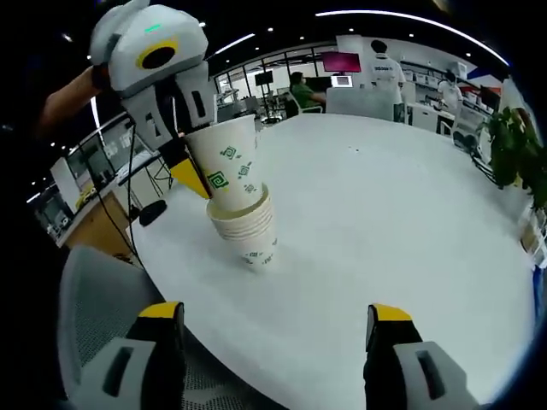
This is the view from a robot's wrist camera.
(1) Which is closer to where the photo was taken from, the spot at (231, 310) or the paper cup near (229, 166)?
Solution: the paper cup near (229, 166)
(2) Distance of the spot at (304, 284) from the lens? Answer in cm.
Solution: 22 cm
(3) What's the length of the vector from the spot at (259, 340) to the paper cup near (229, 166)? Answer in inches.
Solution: 8 in
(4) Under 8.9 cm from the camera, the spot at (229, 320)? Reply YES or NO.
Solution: NO
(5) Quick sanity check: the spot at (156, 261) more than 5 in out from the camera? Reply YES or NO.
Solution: YES
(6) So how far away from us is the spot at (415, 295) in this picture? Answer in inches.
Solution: 7 in
